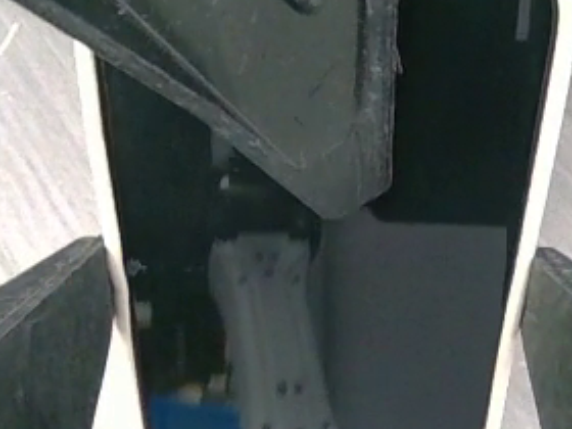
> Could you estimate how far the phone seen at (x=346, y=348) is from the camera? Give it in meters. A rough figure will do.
0.15 meters
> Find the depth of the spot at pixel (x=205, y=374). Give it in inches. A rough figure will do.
6 inches
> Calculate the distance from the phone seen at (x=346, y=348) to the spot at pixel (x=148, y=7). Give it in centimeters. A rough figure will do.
7 centimeters
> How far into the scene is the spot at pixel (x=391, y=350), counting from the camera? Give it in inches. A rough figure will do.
6 inches
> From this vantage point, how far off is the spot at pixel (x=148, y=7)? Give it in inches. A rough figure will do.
4 inches
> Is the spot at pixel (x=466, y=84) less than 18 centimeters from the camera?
yes
